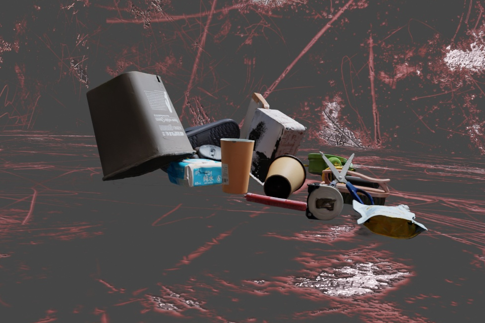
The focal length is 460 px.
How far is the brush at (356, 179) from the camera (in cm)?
97.9
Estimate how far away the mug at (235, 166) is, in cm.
105.2
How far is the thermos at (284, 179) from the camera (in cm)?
103.0
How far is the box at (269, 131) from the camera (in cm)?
126.2
